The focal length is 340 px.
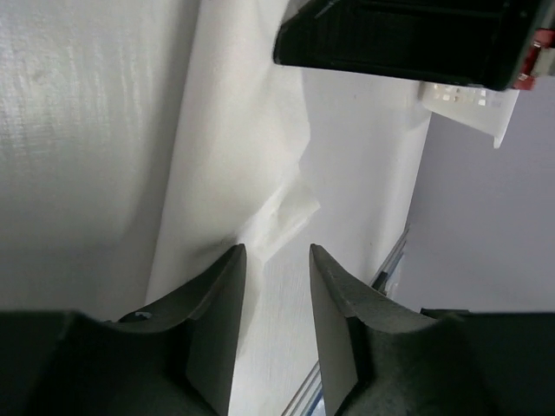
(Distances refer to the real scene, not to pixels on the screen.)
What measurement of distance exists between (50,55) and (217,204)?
0.226 feet

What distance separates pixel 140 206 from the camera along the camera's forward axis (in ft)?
0.327

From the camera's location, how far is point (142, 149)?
95 mm

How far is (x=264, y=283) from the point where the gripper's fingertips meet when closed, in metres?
0.041

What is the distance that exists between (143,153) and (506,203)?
704 mm

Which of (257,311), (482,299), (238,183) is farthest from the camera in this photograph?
(482,299)

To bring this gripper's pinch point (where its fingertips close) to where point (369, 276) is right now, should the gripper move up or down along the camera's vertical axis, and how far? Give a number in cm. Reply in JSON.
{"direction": "down", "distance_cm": 7.6}

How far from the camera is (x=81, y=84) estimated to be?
76 millimetres

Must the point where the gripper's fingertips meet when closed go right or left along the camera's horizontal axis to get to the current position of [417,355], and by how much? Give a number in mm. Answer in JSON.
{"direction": "right", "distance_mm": 19}

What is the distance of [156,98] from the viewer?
94 millimetres

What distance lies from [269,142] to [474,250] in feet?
2.210

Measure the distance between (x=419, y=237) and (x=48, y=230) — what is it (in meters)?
0.742

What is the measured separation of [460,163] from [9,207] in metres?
0.710

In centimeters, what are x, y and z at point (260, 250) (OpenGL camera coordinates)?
(-0.9, -1.8, -16.5)

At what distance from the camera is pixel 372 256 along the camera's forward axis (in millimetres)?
460

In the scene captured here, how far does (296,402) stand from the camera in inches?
12.27

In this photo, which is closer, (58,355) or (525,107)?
(58,355)

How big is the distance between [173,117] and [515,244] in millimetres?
726

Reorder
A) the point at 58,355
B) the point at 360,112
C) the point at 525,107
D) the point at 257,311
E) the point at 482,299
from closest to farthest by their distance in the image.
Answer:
the point at 58,355, the point at 257,311, the point at 360,112, the point at 525,107, the point at 482,299

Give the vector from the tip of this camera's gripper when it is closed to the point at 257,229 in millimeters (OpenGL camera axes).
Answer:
(-9, 10, -8)

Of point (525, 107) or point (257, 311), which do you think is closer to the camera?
point (257, 311)

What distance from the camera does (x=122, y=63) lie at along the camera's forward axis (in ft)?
0.273

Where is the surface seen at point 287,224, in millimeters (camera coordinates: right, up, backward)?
(4, -6, -182)

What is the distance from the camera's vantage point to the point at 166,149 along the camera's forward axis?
0.333 feet

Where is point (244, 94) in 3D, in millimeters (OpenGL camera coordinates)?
(-13, 44, -125)

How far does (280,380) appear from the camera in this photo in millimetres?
255

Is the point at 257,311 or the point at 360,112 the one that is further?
the point at 360,112
